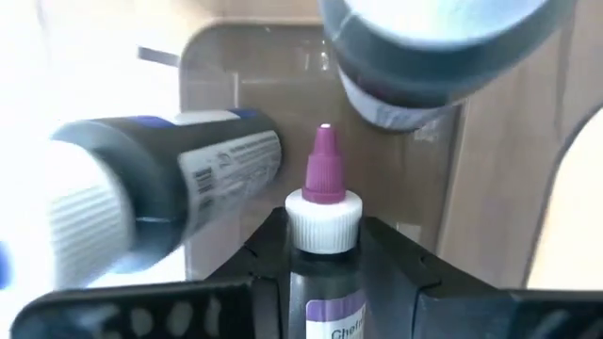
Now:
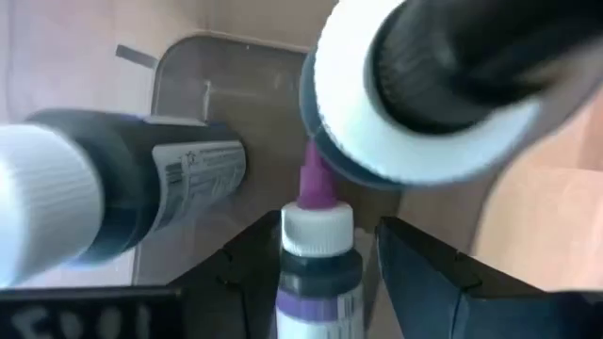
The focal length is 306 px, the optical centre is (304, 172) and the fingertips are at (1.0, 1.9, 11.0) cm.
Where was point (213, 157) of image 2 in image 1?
[244, 153]
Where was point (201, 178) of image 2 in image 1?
[233, 178]
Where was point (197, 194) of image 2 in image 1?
[229, 196]
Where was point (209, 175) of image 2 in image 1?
[242, 173]
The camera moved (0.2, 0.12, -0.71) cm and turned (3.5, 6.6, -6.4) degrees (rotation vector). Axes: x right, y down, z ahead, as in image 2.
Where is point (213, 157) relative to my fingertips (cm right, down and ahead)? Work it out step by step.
Same point in image 1: (244, 153)
Lens distortion: small
Corrected for the turn = (244, 153) rotated by (-3.5, -6.6, 6.4) degrees = (208, 163)
Disparity in y = 163 - 157 = 6 px, too small to triangulate
Depth: about 11.0 cm
Right of the camera = (x - centre x) * depth / focal length = (213 - 304) * 11.0 / 306 = -3.3 cm
Down from the camera = (y - centre y) * depth / focal length = (157 - 172) * 11.0 / 306 = -0.5 cm
Offset = (right, down, depth) - fingertips = (-3.3, -0.5, 11.0) - (1.0, 1.9, 11.0) = (-4.3, -2.4, 0.0) cm
Between the fingers? no
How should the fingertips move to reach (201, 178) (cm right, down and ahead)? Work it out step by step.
Same point in image 1: (233, 178)
Lens distortion: small
Corrected for the turn = (233, 178) rotated by (-3.5, -6.6, 6.4) degrees = (193, 187)
Disparity in y = 187 - 178 = 9 px, too small to triangulate
Depth: about 10.0 cm
Right of the camera = (x - centre x) * depth / focal length = (201 - 304) * 10.0 / 306 = -3.4 cm
Down from the camera = (y - centre y) * depth / focal length = (178 - 172) * 10.0 / 306 = 0.2 cm
Offset = (right, down, depth) - fingertips = (-3.4, 0.2, 10.0) - (1.0, 1.9, 11.0) = (-4.4, -1.7, -1.0) cm
Between the fingers? no
